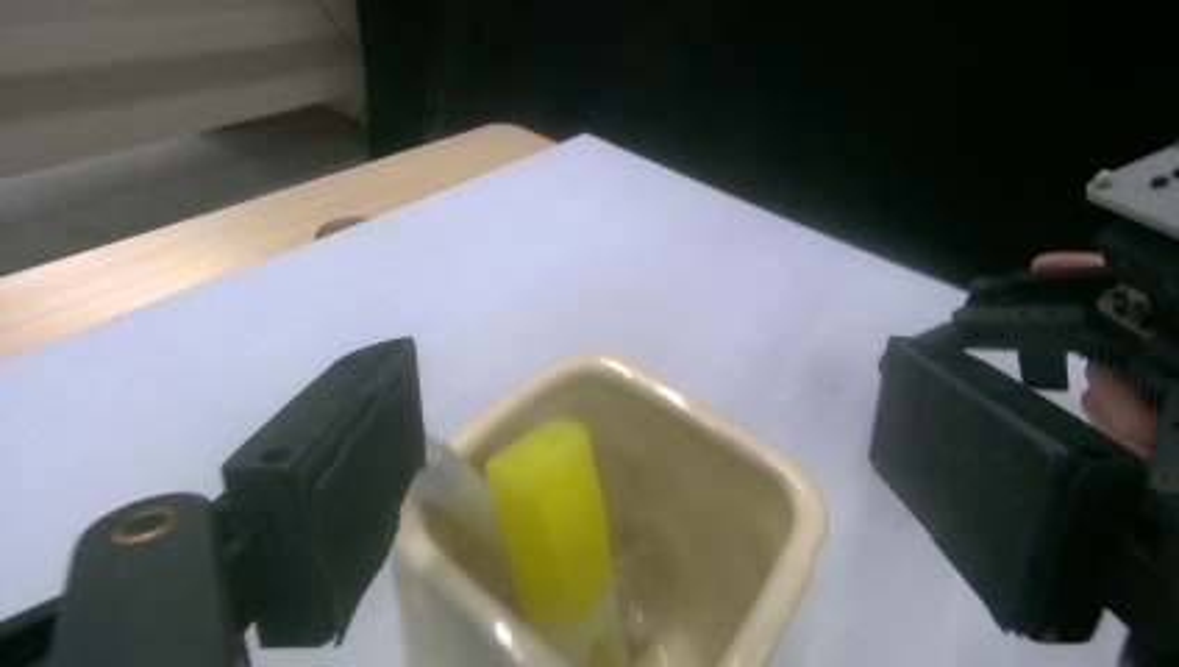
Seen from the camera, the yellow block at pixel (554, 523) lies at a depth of 12.4 cm.
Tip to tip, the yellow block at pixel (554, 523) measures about 4.1 cm.
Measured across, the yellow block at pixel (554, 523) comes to 2.3 cm.
